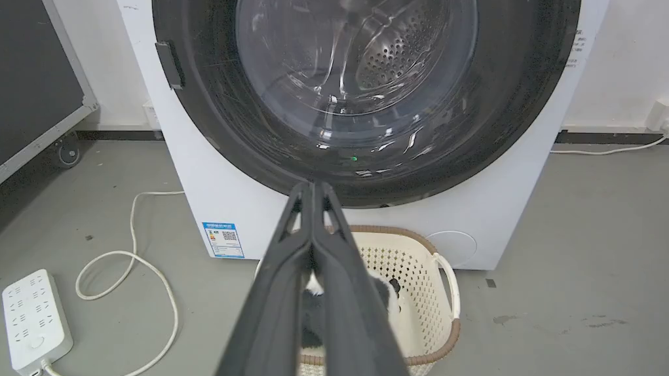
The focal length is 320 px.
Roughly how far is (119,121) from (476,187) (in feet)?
4.015

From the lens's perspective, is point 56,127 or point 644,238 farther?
point 56,127

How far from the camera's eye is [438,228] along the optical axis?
0.596 m

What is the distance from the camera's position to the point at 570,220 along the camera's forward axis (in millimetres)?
812

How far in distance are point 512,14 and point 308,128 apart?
0.302 meters

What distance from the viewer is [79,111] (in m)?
1.013

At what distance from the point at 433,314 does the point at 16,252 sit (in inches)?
39.99

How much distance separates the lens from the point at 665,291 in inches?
25.62

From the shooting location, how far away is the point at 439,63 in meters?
0.437

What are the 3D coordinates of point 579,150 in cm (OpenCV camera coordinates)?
(78.7, -11.9, 102.8)

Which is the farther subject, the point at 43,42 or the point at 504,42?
the point at 43,42

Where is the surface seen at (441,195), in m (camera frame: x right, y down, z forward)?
(0.180, 0.013, 0.547)

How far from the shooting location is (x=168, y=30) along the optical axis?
0.376m

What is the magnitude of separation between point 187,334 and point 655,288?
94.5 cm

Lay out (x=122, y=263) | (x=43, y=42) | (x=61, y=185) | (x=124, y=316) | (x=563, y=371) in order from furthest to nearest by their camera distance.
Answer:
1. (x=61, y=185)
2. (x=43, y=42)
3. (x=122, y=263)
4. (x=124, y=316)
5. (x=563, y=371)

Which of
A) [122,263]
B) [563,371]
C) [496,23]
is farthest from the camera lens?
[122,263]

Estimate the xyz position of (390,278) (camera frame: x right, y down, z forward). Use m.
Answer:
(0.107, 0.176, 0.631)

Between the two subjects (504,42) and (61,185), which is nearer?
(504,42)

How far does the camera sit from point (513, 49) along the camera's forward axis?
14.10 inches

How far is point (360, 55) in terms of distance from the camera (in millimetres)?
449

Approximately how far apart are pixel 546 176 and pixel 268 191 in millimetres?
825

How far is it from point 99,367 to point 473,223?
72.5cm

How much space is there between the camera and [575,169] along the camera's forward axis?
96.2cm
